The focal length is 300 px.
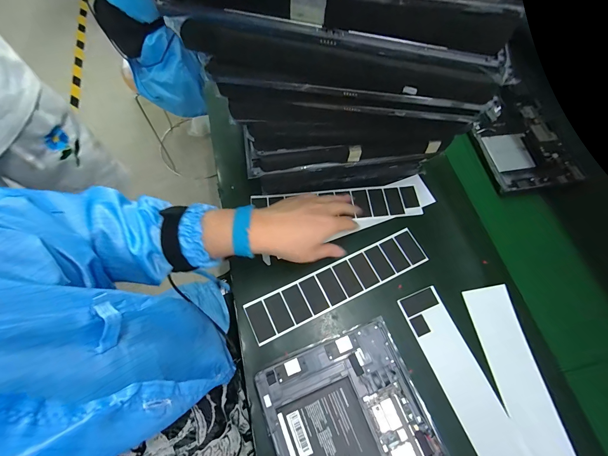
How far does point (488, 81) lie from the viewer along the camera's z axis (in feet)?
0.712

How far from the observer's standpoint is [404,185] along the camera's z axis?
488mm

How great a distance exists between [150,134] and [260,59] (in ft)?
4.664

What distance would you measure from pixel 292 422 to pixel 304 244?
0.652 ft

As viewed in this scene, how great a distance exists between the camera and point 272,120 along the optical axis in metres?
0.305

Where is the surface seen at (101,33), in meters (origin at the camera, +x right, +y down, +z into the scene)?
(-1.189, -1.143, 1.736)

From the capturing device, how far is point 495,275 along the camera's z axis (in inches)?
16.56

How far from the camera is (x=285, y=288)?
0.415 m

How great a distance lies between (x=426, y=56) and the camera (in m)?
0.215

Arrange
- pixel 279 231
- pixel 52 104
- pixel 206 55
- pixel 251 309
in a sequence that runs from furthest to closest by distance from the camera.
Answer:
pixel 52 104 → pixel 251 309 → pixel 279 231 → pixel 206 55

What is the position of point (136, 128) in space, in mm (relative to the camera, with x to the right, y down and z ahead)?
(-823, -492, 1457)

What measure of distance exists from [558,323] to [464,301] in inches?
7.40

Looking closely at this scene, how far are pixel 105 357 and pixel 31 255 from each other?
0.087 m

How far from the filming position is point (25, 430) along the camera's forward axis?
0.151m

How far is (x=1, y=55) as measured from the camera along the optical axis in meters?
0.438

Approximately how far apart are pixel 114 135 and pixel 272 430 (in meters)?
1.645

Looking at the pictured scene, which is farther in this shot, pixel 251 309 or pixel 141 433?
pixel 251 309

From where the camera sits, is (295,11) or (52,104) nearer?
(295,11)

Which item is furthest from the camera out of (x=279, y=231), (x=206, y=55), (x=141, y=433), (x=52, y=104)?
(x=52, y=104)

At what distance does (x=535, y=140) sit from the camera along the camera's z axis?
1.735ft

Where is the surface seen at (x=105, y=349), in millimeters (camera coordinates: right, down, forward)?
(-144, 89, 216)

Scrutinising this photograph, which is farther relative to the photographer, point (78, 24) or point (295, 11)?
point (78, 24)

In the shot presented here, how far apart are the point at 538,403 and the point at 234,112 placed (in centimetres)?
50.0
